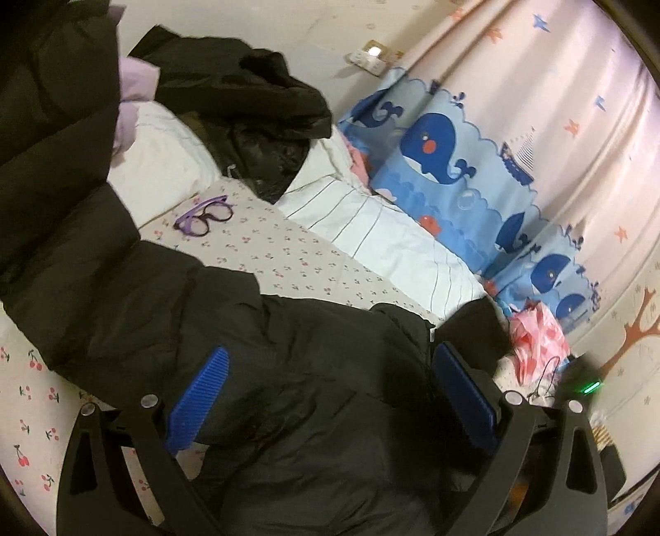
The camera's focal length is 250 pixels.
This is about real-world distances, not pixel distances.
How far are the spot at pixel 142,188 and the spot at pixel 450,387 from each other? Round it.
Estimated: 36 cm.
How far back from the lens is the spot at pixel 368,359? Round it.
Close to 30 cm.
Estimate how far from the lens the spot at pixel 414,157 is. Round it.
It's roughly 78 cm from the lens.
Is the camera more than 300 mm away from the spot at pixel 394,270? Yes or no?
Yes
